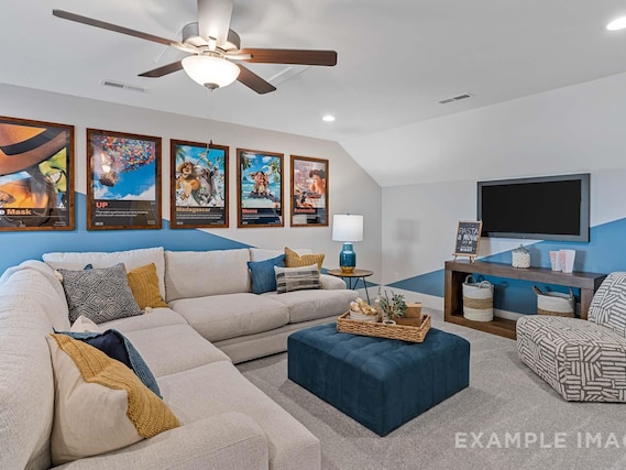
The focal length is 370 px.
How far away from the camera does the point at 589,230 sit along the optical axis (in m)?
3.61

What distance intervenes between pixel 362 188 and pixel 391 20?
143 inches

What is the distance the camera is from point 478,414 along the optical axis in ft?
7.80

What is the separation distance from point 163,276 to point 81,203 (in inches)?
41.1

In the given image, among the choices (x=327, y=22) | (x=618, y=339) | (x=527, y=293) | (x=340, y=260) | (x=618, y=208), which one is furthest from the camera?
(x=340, y=260)

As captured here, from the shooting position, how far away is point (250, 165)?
15.0 feet

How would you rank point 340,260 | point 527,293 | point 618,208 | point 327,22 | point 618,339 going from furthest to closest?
point 340,260 > point 527,293 > point 618,208 > point 618,339 > point 327,22

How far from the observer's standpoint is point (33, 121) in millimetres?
3362

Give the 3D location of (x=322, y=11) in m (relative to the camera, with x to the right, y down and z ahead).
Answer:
(0.06, -1.22, 2.02)

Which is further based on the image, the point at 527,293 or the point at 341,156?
the point at 341,156

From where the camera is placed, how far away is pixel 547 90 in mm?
3139

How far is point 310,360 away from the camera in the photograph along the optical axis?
2641mm

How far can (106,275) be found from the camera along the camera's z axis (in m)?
3.03

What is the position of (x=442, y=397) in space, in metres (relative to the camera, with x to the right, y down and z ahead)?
(0.89, 1.12, 2.52)

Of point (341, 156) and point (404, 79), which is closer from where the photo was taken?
point (404, 79)

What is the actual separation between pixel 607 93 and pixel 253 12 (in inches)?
112

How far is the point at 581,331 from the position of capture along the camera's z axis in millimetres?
2748

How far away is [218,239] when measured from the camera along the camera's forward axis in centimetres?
442

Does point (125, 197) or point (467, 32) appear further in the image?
point (125, 197)

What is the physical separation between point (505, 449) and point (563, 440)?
39cm

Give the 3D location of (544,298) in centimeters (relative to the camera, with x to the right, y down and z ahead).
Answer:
(235, 65, 369)

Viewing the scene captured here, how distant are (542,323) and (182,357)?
279 centimetres

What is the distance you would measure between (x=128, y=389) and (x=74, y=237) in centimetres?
298
